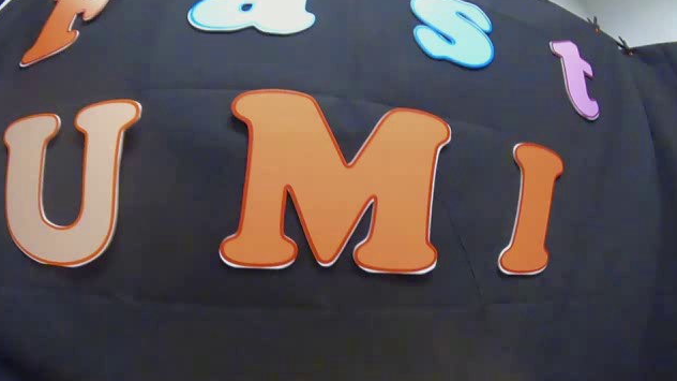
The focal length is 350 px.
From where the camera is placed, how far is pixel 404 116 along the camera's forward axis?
583 mm

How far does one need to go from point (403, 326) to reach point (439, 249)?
6.71 inches

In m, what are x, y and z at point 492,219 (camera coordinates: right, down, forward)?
(0.290, 0.048, 0.602)

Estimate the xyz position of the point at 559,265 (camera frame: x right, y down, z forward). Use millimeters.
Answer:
(500, 155, 640)

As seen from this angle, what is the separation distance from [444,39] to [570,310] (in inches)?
29.41

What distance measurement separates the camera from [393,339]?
0.556 metres

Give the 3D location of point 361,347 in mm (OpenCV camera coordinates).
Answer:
(45, 309, 544)

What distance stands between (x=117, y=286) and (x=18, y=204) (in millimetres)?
292

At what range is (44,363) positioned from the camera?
417 millimetres

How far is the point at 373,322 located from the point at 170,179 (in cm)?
43.7

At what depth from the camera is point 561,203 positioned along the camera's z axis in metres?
0.644

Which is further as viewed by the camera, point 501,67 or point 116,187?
point 501,67

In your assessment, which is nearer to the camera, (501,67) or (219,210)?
(219,210)

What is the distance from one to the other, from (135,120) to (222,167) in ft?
0.623

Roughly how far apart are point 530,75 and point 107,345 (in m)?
1.093

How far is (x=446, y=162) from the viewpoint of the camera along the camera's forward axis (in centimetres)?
59.6

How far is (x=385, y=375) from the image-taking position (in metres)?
0.552

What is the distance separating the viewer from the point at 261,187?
52.3 cm

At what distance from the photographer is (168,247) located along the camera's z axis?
0.490m

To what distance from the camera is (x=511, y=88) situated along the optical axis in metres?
0.660
